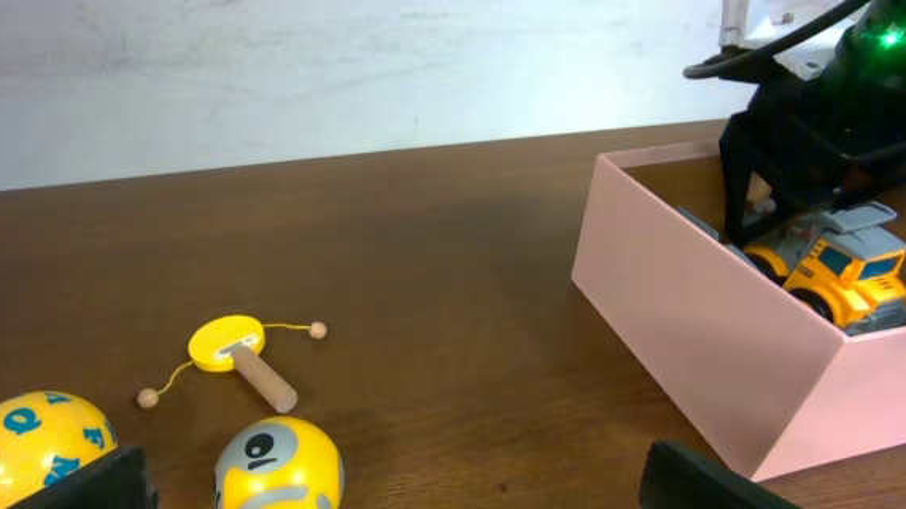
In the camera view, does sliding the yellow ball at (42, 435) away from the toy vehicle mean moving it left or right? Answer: left
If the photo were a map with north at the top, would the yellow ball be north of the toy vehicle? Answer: no
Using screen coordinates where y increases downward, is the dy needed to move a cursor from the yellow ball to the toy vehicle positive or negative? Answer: negative
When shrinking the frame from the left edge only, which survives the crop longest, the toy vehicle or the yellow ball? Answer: the toy vehicle
